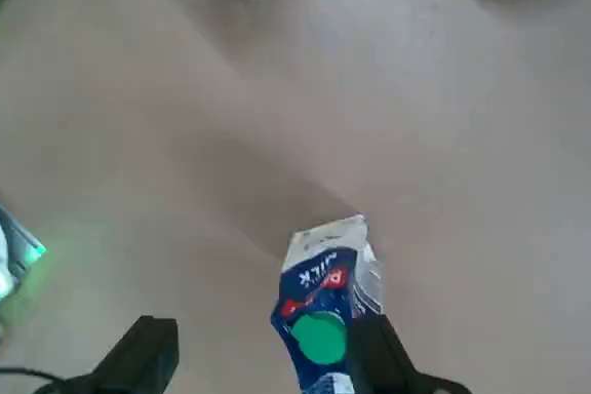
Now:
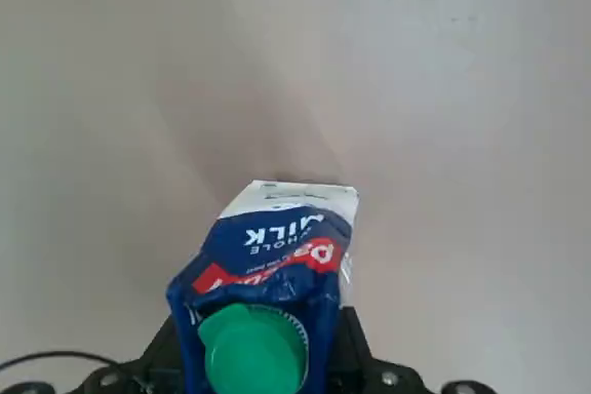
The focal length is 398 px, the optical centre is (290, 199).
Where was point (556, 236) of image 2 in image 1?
[536, 189]
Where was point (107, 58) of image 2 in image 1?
[183, 199]
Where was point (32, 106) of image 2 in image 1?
[150, 246]
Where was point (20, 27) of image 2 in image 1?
[126, 202]
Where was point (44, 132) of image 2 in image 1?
[163, 259]
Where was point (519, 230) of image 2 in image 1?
[506, 196]
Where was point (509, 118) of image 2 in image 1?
[460, 126]
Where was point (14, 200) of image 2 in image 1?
[161, 309]
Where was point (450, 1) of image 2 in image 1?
[382, 72]
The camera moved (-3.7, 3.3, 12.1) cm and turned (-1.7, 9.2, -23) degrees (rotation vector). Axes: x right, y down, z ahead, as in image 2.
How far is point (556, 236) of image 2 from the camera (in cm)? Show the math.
Match in image 1: (536, 189)
Lens distortion: small
Without the rotation = (536, 189) rotated by (1.7, -9.2, 23) degrees = (444, 256)
Shift in x = 444 − 556 = -112 px
Pixels from centre = 444 − 290 = 154 px
Depth = (focal length × move right − pixels from centre × move ahead) ÷ shift = (398 × (-3.7) − 154 × 12.1) ÷ (-112) = (-1472.6 − 1863.4) ÷ (-112) = -3336 ÷ (-112) = 29.8 cm
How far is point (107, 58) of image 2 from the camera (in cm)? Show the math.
Match in image 1: (183, 199)
Lens distortion: small
Without the rotation = (183, 199) rotated by (1.7, -9.2, 23) degrees = (124, 130)
Shift in y = 130 − 58 = 72 px
Pixels from centre = 130 − 199 = -69 px
Depth = (focal length × move down − pixels from centre × move ahead) ÷ shift = (398 × 3.3 − (-69) × 12.1) ÷ 72 = (1313.4 − (-834.9)) ÷ 72 = 2148.3 ÷ 72 = 29.8 cm
